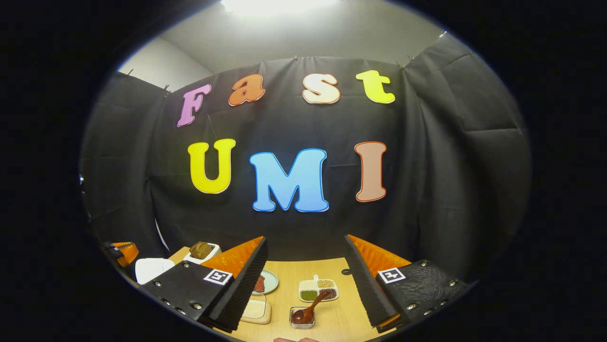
**Question:** how far is point (374,116) from point (213,195) in real life
Report lengths in cm. Number only.
**Answer:** 93.0

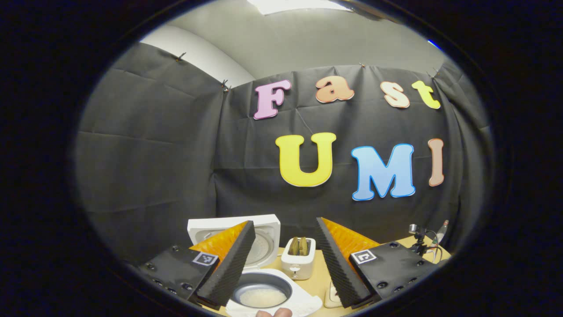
**Question:** how far is the lid seen at (264,233) from point (377,207) in real life
Report lengths in cm. Number only.
**Answer:** 61.5

